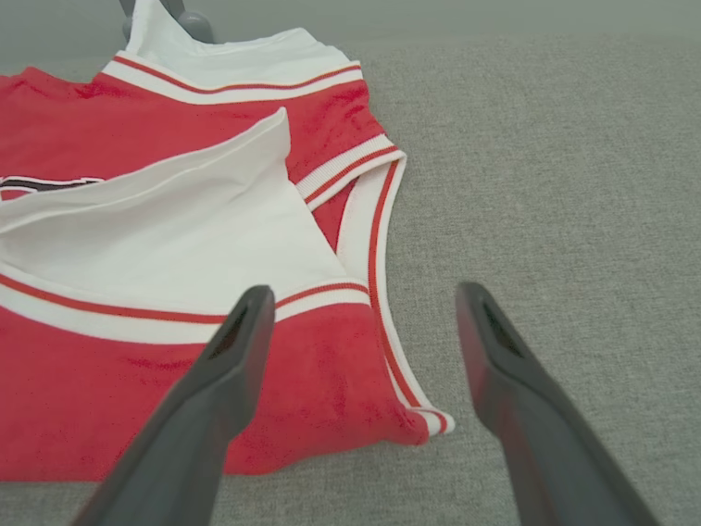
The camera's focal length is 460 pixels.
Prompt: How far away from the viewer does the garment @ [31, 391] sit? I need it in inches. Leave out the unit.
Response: 6.6

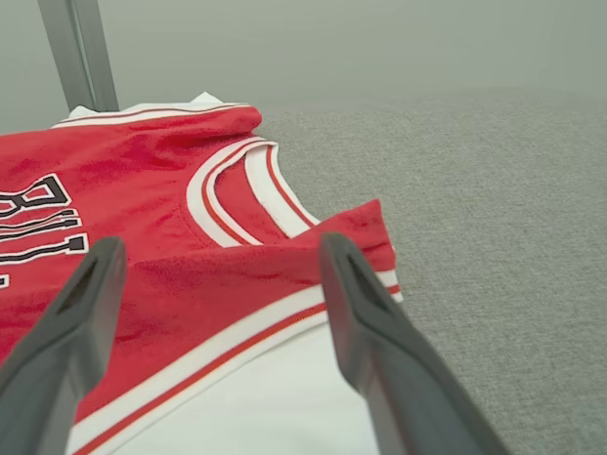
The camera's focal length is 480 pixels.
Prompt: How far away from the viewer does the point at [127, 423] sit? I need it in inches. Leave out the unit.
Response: 6.8

